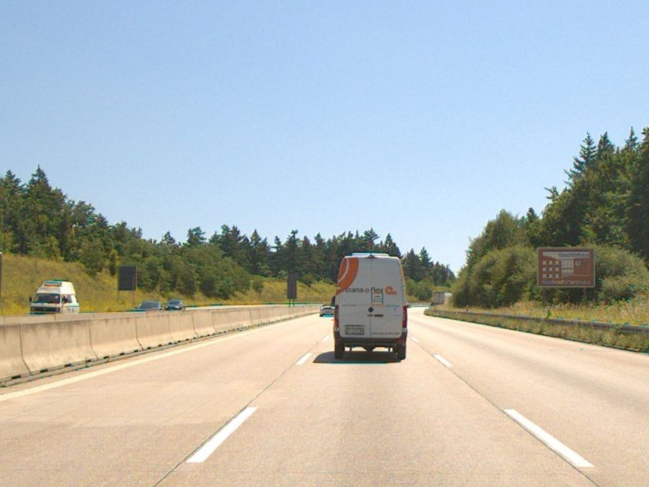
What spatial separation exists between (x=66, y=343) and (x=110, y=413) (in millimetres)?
12008

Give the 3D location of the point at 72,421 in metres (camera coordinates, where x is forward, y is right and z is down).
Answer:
(14.47, -3.07, 2.07)

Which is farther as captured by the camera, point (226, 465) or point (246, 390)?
point (246, 390)

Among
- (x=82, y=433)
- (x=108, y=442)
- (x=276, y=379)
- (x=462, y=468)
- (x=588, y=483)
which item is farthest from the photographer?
(x=276, y=379)

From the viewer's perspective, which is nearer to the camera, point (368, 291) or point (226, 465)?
point (226, 465)

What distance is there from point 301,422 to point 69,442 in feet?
10.7

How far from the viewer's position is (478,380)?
883 inches

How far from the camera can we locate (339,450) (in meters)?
11.7

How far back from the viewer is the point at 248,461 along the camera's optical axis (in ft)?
36.3

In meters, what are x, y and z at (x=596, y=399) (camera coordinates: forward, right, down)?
(18.07, 4.24, 2.33)

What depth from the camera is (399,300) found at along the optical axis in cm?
2928

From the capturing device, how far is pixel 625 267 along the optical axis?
75.8 metres

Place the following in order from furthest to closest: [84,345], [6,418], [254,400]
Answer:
[84,345] → [254,400] → [6,418]

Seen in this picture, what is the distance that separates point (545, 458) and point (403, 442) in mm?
1862

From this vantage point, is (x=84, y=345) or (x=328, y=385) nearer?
(x=328, y=385)

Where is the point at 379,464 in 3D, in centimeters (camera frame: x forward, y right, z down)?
(1081, 50, 194)

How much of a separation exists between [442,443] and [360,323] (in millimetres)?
16923

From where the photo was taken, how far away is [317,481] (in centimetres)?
983

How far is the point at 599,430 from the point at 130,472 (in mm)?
6027

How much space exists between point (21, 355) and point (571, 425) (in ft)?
42.8

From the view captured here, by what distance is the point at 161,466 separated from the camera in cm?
1065

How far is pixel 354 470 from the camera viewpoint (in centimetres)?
1037

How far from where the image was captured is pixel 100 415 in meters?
15.2
